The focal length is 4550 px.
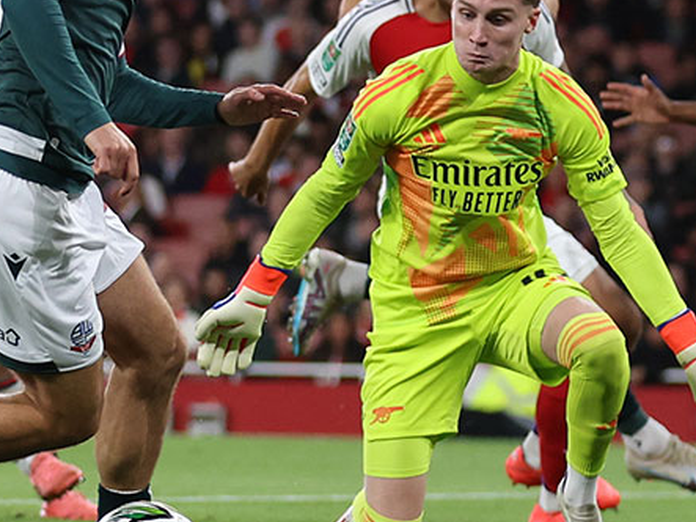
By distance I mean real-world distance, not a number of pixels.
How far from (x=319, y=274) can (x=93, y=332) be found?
6.69 meters

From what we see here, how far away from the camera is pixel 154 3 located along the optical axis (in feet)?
145

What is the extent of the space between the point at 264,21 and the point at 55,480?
24368 millimetres

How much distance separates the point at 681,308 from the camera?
42.9 feet

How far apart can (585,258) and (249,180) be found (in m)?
1.56

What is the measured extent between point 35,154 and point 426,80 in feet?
4.91

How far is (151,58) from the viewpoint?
42.4 metres

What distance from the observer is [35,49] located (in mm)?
12034

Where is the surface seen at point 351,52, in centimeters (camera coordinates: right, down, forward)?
(1, -76, 1654)

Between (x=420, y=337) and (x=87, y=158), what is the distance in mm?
1482

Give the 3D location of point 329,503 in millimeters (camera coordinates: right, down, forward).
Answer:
(-88, 1137, 21311)

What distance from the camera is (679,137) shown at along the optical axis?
39332 millimetres

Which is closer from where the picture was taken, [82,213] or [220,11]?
[82,213]

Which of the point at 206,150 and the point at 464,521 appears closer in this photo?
the point at 464,521

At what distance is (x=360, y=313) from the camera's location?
3682 cm

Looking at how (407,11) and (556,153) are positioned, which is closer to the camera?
(556,153)

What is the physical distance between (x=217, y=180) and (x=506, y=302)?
27.7 metres

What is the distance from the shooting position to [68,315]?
507 inches

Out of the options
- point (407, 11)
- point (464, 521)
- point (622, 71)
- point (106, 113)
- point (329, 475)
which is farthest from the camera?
point (622, 71)

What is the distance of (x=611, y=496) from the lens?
58.1 ft

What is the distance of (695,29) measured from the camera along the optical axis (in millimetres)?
40604

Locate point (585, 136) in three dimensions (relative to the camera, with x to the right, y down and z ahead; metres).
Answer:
(0.71, -0.37, 13.64)

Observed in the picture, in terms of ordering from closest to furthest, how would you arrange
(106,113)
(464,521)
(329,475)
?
(106,113)
(464,521)
(329,475)
